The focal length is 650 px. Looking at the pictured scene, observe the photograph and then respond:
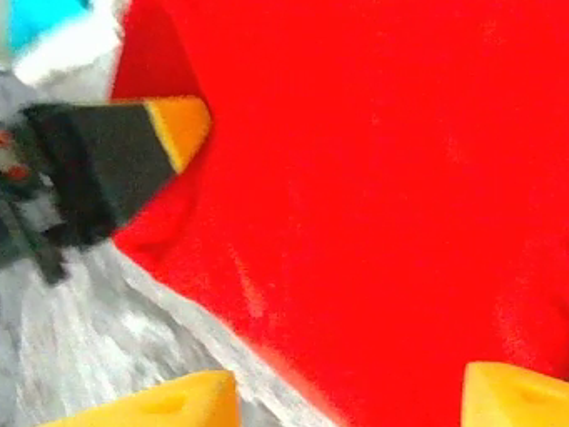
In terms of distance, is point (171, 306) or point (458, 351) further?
point (171, 306)

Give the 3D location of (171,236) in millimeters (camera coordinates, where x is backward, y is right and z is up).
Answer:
(-329, -55, -10)

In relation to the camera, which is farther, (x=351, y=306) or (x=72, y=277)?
(x=72, y=277)

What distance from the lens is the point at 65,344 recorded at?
23.16 inches

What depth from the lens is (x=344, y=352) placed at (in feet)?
0.793

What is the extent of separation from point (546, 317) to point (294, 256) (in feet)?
0.351

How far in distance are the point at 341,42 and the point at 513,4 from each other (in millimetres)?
77

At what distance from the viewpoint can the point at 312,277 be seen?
0.824 feet

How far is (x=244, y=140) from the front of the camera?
294 millimetres

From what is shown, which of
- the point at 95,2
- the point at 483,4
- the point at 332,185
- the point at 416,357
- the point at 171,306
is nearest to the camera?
the point at 483,4

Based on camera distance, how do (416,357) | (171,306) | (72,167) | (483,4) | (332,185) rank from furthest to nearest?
(171,306) > (72,167) > (332,185) > (416,357) > (483,4)

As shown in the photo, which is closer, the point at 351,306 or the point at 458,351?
the point at 458,351

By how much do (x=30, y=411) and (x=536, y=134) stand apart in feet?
2.038

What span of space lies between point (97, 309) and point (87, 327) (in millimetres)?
27

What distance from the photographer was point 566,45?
0.560 ft

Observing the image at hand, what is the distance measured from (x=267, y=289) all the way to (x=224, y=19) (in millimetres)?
121

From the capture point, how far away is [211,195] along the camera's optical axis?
0.310 metres

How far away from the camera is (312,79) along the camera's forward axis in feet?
0.850

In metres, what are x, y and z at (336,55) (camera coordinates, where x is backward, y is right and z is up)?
(-0.248, 0.020, 0.061)

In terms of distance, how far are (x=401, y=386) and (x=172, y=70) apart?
18.6 centimetres

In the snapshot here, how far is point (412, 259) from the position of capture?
0.219 m

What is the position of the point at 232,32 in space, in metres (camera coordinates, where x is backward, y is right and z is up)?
(-0.288, -0.023, 0.081)

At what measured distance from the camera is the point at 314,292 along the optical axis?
0.250 m
